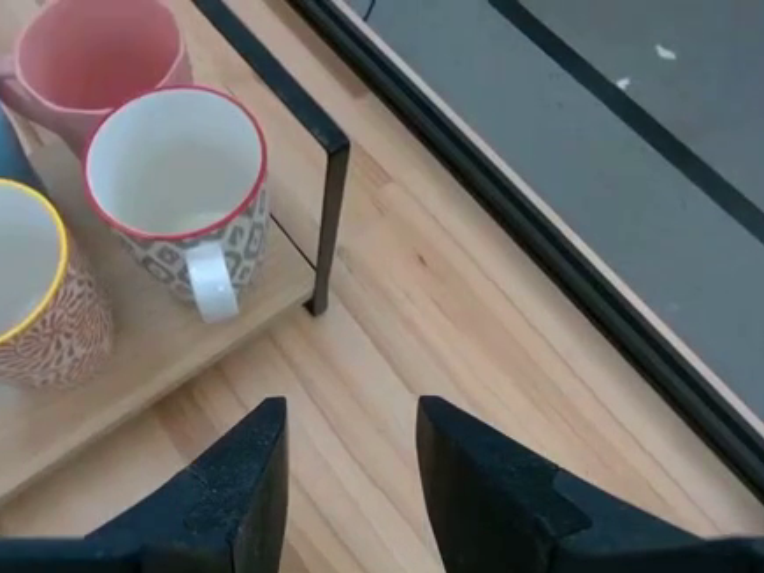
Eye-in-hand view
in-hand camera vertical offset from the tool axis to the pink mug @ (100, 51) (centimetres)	9 up
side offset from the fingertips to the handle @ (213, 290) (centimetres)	5 left
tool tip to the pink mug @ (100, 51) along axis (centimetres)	27
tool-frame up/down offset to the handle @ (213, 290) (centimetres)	2 down
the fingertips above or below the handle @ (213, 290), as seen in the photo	below
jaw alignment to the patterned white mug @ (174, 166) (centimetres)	8 left, 3 up
